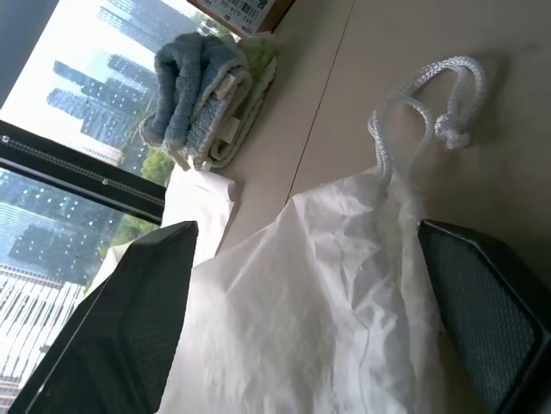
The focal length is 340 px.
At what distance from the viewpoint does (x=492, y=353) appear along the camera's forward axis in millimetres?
67

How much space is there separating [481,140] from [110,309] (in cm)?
10.9

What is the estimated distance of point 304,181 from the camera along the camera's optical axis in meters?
0.197

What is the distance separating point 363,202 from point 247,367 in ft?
0.266

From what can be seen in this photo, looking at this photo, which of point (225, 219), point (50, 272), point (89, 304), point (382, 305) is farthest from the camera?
point (50, 272)

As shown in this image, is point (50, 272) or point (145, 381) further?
point (50, 272)

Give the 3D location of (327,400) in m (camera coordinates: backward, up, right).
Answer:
(-0.101, -0.059, 0.015)

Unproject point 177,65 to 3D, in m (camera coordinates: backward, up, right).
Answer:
(-0.317, 0.133, -0.093)

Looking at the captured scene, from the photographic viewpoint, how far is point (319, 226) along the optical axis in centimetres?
11.9

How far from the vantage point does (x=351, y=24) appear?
22.3 cm

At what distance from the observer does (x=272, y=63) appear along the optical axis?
13.04 inches

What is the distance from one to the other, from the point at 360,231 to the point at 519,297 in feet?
0.160

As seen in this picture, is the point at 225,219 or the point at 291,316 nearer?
the point at 291,316

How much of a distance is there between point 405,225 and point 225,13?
0.368 m

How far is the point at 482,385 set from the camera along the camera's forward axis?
70 mm

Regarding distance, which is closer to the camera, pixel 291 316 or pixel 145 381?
pixel 145 381

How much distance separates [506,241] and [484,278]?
0.081ft

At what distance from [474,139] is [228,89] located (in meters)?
0.237

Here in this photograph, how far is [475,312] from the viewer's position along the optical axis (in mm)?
71

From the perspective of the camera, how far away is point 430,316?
86 mm

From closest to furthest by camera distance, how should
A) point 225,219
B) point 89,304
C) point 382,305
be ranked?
1. point 89,304
2. point 382,305
3. point 225,219

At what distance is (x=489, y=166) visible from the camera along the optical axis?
0.098 meters

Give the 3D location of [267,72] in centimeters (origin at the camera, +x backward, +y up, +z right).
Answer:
(-32.6, 12.8, -0.9)
